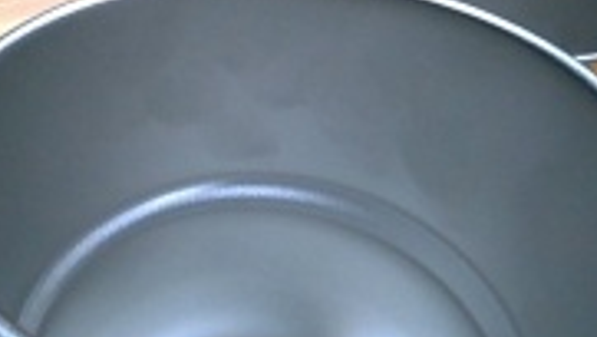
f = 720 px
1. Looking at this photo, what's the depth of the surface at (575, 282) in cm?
Maybe 9.0 cm.
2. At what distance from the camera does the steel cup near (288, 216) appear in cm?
Estimated at 12.8 cm.
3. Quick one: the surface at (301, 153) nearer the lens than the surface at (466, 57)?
No.
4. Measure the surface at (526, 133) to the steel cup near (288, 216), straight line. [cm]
About 4.6 cm, straight-line.
